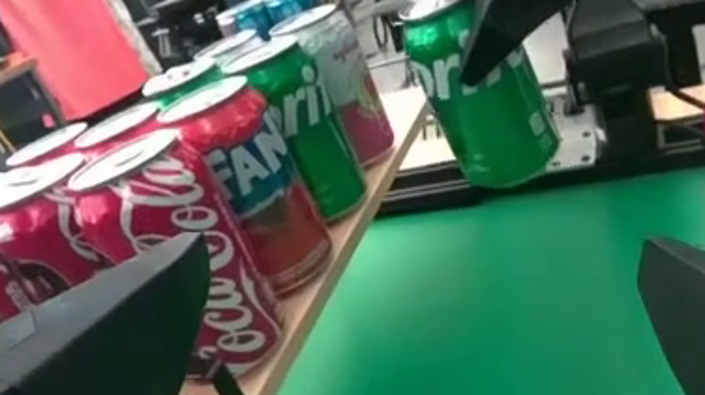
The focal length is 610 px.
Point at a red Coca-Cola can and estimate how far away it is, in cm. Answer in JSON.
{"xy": [147, 188], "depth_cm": 26.5}
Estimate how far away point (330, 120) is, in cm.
40.1
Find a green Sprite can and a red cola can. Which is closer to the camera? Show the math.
Green Sprite can: pixel (497, 124), depth ≈ 35.3 cm
Red cola can: pixel (34, 233), depth ≈ 29.3 cm
Depths: 29.3 < 35.3
Closer: red cola can
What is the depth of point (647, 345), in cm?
41.7
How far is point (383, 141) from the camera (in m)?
0.474
